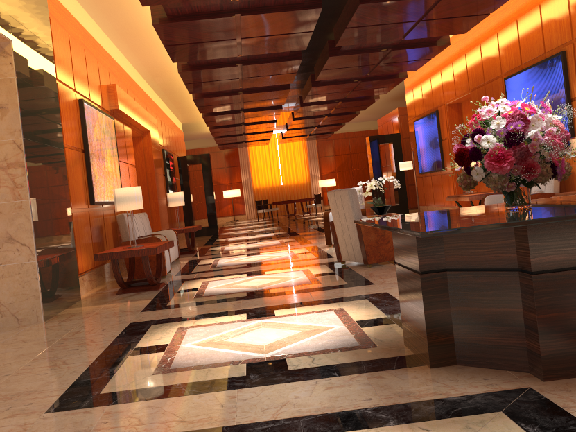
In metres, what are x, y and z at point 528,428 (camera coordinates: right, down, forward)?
(0.90, 0.79, 2.32)

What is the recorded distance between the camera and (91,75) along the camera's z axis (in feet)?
30.1

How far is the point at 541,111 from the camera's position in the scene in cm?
323

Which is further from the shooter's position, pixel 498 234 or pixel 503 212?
pixel 503 212

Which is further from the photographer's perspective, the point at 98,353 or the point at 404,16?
the point at 404,16

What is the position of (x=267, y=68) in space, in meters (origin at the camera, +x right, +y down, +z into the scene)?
(-0.38, -2.67, 11.08)

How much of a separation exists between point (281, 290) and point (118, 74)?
22.9 feet

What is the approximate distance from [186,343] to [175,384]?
38.4 inches

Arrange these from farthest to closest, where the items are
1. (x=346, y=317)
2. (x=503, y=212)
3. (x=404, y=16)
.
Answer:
(x=404, y=16), (x=346, y=317), (x=503, y=212)

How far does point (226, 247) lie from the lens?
43.3 ft

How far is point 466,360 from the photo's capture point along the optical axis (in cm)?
315

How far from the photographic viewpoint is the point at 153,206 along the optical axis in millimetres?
13756

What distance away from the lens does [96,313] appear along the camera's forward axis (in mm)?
6155

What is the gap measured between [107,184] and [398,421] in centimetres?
761

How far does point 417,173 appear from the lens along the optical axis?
17055mm

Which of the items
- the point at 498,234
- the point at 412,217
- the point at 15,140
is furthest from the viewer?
the point at 15,140

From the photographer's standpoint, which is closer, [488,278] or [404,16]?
[488,278]

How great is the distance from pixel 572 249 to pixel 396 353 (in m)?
1.17

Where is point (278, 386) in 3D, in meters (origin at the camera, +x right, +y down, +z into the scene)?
(-0.05, 0.87, 3.14)

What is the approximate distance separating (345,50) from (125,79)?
4.55 m

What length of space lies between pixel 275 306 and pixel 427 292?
96.9 inches

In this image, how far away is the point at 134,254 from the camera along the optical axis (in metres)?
7.03

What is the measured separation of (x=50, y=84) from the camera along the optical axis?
22.7ft
